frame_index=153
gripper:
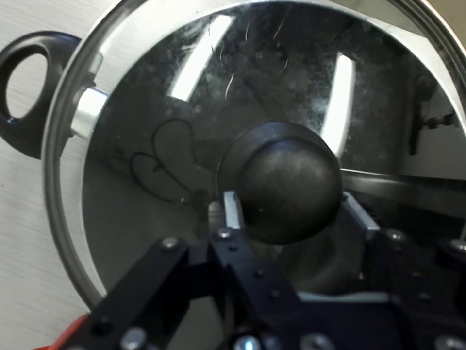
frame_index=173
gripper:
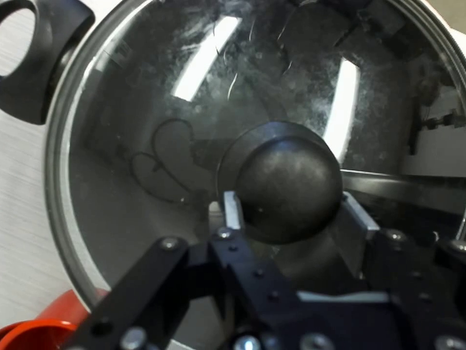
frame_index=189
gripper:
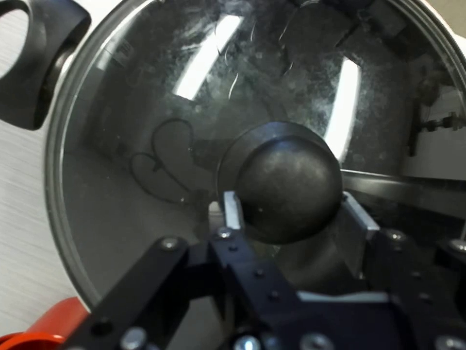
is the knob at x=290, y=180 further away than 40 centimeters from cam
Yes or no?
No.
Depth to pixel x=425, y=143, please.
Around 20.7 centimeters.
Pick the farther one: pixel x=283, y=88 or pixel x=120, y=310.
Pixel x=283, y=88.
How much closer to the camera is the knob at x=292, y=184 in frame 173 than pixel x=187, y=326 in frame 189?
4.8 centimeters.
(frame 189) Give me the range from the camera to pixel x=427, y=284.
Around 9.5 centimeters.
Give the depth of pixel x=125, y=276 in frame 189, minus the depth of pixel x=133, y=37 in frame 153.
-8.7 centimeters.
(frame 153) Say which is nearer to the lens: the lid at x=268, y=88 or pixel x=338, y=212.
Pixel x=338, y=212.
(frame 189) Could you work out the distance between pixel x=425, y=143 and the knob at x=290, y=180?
Around 10.4 centimeters.
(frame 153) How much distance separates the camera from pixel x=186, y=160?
Around 19.8 centimeters.
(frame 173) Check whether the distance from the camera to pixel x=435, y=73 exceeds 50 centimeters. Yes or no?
No.
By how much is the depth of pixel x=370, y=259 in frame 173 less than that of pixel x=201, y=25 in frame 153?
6.1 centimeters.
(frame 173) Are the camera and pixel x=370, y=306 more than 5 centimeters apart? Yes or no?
Yes.
